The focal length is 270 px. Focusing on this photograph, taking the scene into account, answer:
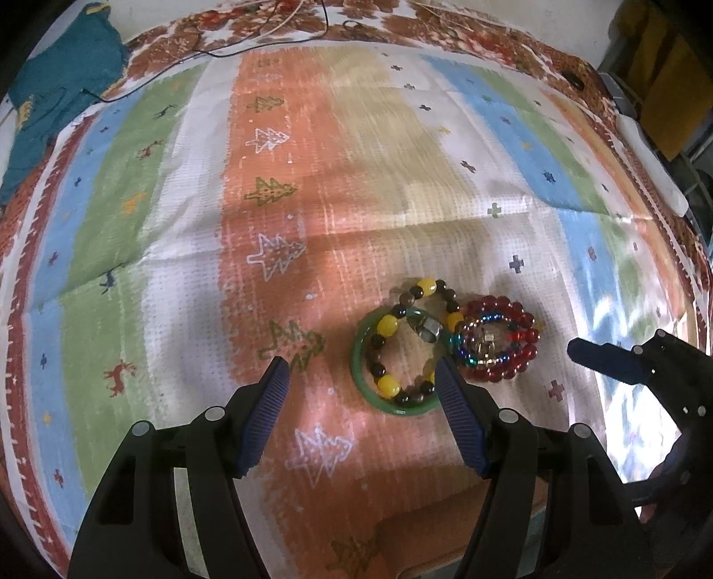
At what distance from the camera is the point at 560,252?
221mm

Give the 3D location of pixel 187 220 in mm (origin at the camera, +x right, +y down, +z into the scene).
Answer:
(-139, -58, 181)

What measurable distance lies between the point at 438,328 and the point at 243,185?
0.618 feet

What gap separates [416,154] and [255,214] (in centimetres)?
16.0

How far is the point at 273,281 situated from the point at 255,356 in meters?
0.051

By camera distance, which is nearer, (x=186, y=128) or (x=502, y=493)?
(x=502, y=493)

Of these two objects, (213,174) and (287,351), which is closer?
(287,351)

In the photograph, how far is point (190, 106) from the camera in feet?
0.758

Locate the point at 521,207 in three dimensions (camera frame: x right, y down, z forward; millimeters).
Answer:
(158, -85, 229)

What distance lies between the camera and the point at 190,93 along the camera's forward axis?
0.791 ft

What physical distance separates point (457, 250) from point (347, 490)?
189 millimetres

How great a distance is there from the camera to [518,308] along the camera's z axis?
19.2 centimetres

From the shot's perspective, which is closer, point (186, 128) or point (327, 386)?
point (327, 386)

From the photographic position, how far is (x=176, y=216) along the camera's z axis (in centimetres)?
18.1

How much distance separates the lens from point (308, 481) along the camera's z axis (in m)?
0.133

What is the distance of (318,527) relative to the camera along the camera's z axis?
121mm

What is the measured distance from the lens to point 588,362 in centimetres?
11.9
